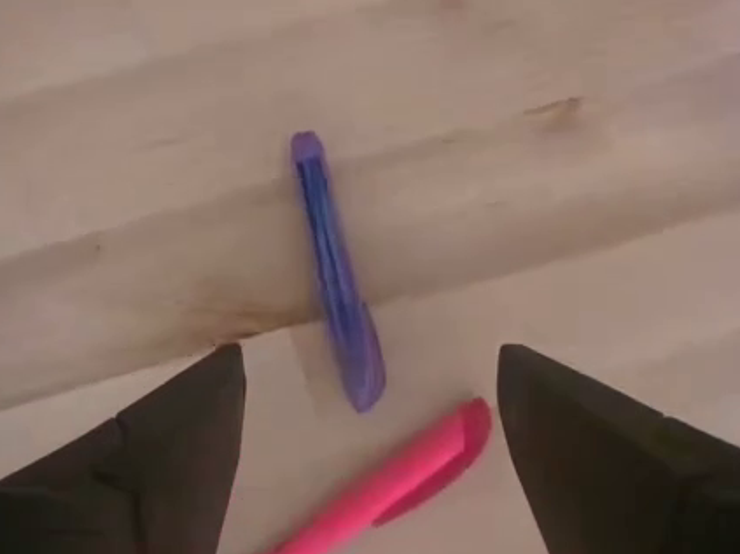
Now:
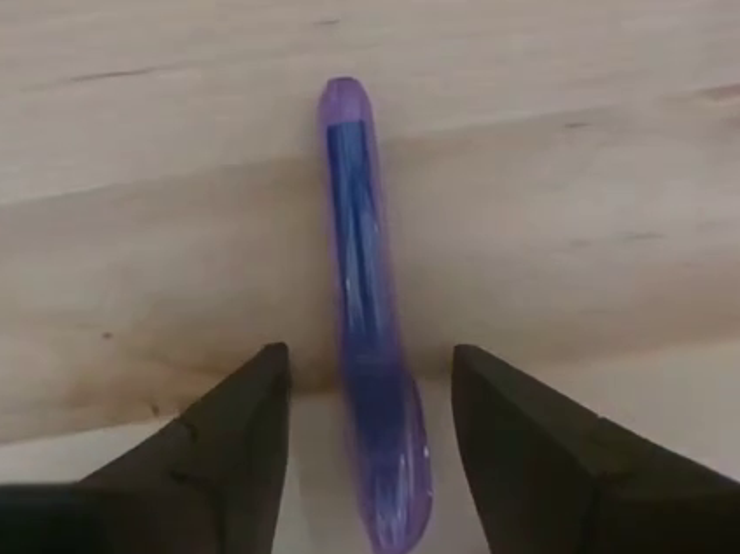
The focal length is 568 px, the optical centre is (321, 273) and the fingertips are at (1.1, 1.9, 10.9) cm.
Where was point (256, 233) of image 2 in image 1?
[262, 228]
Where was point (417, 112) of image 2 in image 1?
[353, 142]
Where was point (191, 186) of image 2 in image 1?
[219, 204]
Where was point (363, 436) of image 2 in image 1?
[339, 343]
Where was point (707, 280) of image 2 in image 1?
[536, 228]
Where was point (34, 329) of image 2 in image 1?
[132, 303]
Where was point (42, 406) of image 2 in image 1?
[140, 350]
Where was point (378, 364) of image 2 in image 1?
[344, 303]
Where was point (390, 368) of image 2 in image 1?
[351, 298]
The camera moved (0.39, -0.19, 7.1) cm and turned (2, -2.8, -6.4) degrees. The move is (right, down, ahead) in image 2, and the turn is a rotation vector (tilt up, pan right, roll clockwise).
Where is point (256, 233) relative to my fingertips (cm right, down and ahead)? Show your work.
In image 1: (262, 228)
Lens distortion: small
With the camera's turn undone = (262, 228) rotated by (-2, 2.8, 6.4) degrees = (294, 243)
Parallax in x = 294 - 256 = 38 px
Pixels from centre = 294 - 321 = -27 px
Depth = (focal length * move right - pixels from centre * move ahead) / parallax = (568 * 0.39 - (-27) * 7.1) / 38 = (221.52 - (-191.7)) / 38 = 413.22 / 38 = 10.9 cm
Right of the camera = (x - centre x) * depth / focal length = (256 - 321) * 10.9 / 568 = -1.2 cm
Down from the camera = (y - centre y) * depth / focal length = (233 - 273) * 10.9 / 568 = -0.8 cm
Offset = (right, down, depth) - fingertips = (-1.2, -0.8, 10.9) - (1.1, 1.9, 10.9) = (-2.3, -2.7, 0.0) cm
Between the fingers? no
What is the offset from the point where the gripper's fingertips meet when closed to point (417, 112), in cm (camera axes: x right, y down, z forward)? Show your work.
In image 1: (353, 142)
Lens distortion: small
With the camera's turn undone = (353, 142) rotated by (-2, 2.8, 6.4) degrees = (394, 168)
Parallax in y = 168 - 112 = 56 px
Pixels from centre = 168 - 273 = -105 px
Depth = (focal length * move down - pixels from centre * move ahead) / parallax = (568 * (-0.19) - (-105) * 7.1) / 56 = (-107.92 - (-745.5)) / 56 = 637.58 / 56 = 11.4 cm
Right of the camera = (x - centre x) * depth / focal length = (417 - 321) * 11.4 / 568 = 1.9 cm
Down from the camera = (y - centre y) * depth / focal length = (112 - 273) * 11.4 / 568 = -3.2 cm
Offset = (right, down, depth) - fingertips = (1.9, -3.2, 11.4) - (1.1, 1.9, 10.9) = (0.8, -5.1, 0.5) cm
Between the fingers? no
